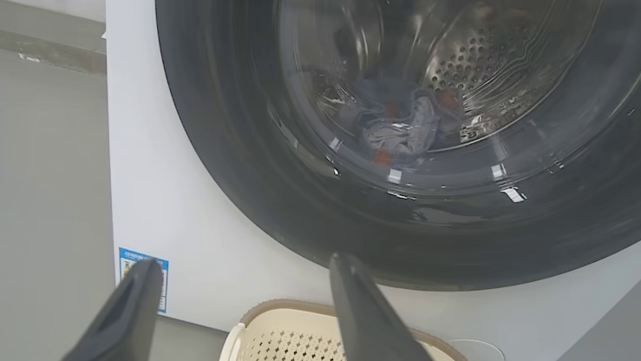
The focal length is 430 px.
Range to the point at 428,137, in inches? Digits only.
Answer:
17.2
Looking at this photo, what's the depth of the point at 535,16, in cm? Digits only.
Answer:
37.1
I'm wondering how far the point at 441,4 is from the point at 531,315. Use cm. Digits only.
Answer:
35.0
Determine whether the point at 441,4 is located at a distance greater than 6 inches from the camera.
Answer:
Yes
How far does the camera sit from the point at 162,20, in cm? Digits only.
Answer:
31.7
